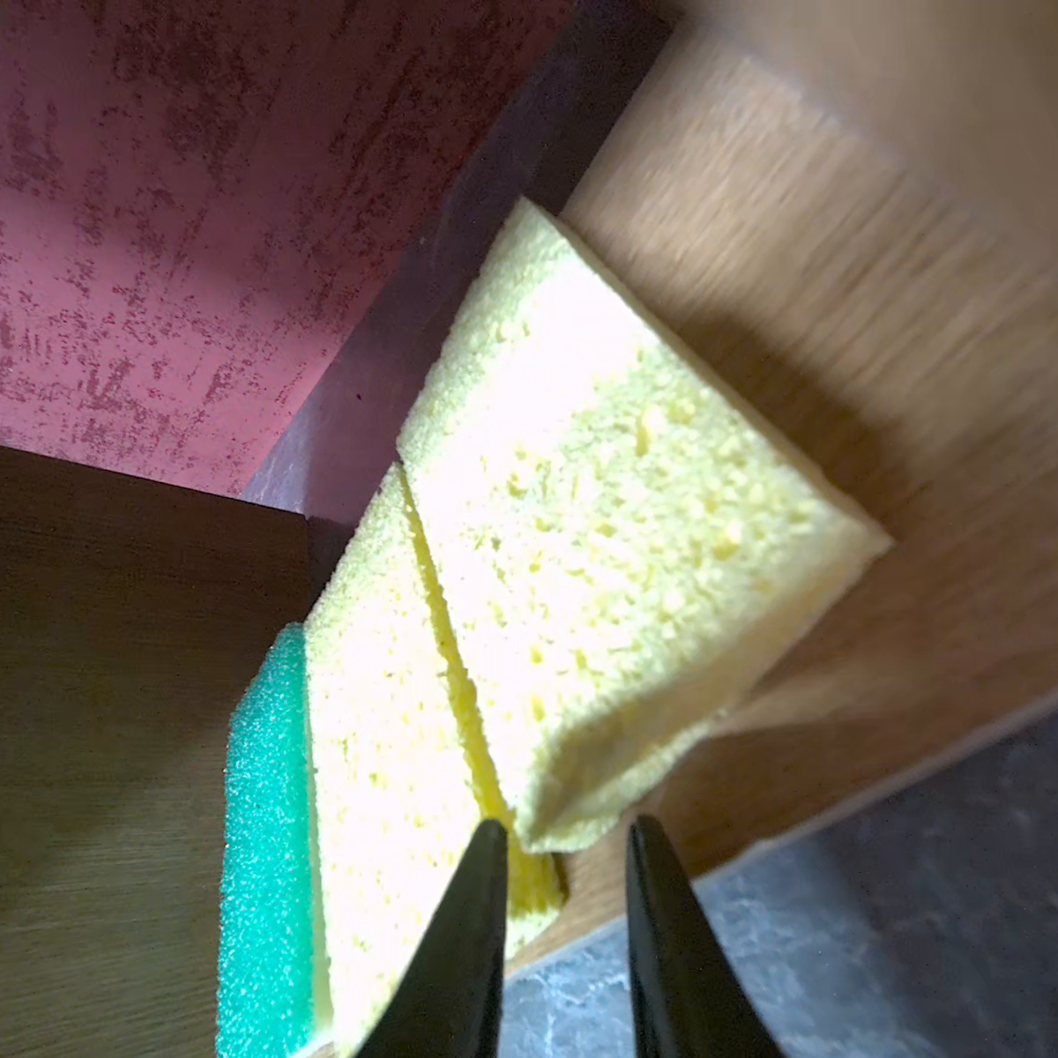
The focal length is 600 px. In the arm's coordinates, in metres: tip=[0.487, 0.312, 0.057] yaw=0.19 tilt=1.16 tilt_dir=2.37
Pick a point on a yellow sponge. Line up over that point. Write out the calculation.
Yellow sponge: pixel (619, 512)
Where the gripper would land: (702, 838)
Gap right in the picture ≈ 0.018 m (measured parallel to the ground, though from here the point appears left of the landing spot)
Gap up in the picture ≈ 0.050 m
Picture right, in the arm's axes = (cos(yaw), sin(yaw)) = (cos(0.19), sin(0.19)) = (0.982, 0.189)
Picture up, in the arm's axes = (-sin(yaw), cos(yaw)) = (-0.189, 0.982)
Move = gap right × picture right + gap up × picture up = 0.018 × (0.982, 0.189) + 0.050 × (-0.189, 0.982) = (0.008, 0.053) m
Goal = tip + move = (0.487, 0.312) + (0.008, 0.053) = (0.495, 0.365) m
Distance to move = √(0.008² + 0.053²) = 0.054 m
Lined up to begin with (within 0.02 m)? 0.054 ≥ 0.02, so no
